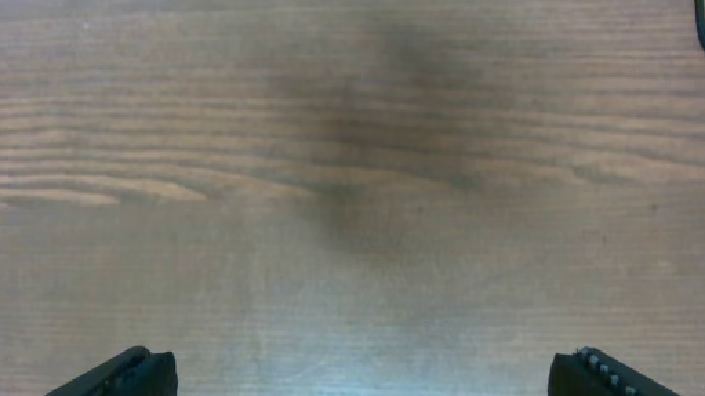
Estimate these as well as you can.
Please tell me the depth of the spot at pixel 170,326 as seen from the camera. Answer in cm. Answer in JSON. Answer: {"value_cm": 28.5}
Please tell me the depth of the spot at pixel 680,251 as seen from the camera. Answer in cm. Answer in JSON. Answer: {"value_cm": 27.1}
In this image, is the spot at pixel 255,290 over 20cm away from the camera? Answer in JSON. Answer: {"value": true}
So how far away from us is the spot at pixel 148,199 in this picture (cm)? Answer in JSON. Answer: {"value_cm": 30.5}
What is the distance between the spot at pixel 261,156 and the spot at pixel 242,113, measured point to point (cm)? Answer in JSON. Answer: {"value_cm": 3.5}
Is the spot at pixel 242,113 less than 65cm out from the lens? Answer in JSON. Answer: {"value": true}
